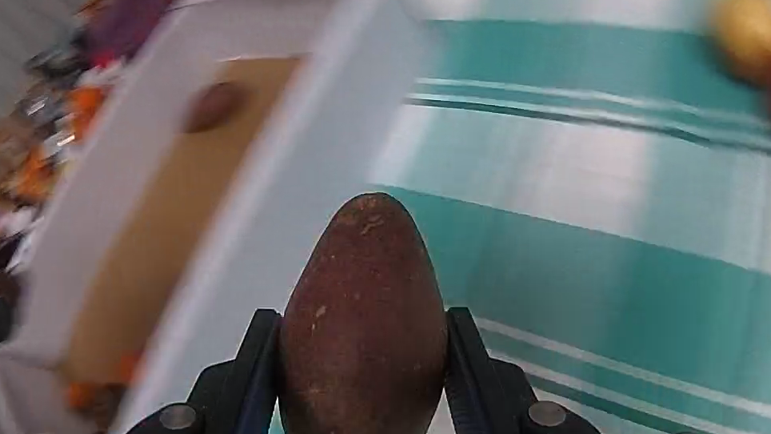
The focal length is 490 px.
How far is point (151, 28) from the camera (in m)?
1.064
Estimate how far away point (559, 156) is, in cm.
31.4
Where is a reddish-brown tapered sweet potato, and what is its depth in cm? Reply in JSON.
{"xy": [361, 337], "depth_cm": 9.1}
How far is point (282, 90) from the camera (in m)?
0.499
